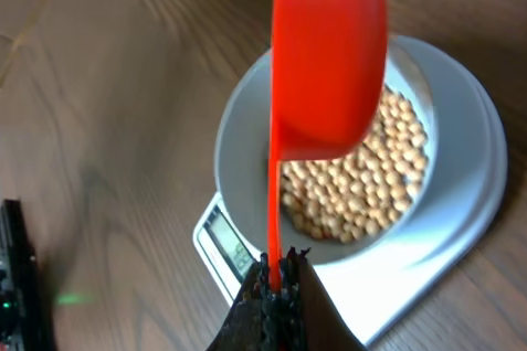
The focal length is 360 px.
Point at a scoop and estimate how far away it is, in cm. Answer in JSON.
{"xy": [329, 23], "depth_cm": 8.6}
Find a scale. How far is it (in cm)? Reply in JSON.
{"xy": [376, 284], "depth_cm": 20.2}
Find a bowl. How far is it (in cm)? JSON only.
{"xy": [243, 131], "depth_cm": 21.7}
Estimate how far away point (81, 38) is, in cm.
58.6
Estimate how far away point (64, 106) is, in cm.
56.6
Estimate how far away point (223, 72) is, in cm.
35.5
